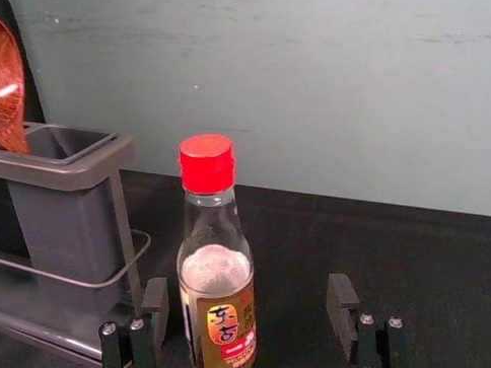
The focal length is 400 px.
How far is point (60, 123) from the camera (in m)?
1.010
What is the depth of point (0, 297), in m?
0.344
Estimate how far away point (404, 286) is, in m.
0.350
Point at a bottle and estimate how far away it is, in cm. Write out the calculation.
Pixel: (218, 303)
Edges: (177, 258), (250, 251)
Apparent size = √((250 − 177)² + (258 − 251)²) = 73 px
Physical size ≈ 4.4 cm
Depth = focal length × physical size ÷ apparent size = 400 × 4.4 ÷ 73 = 24.1 cm
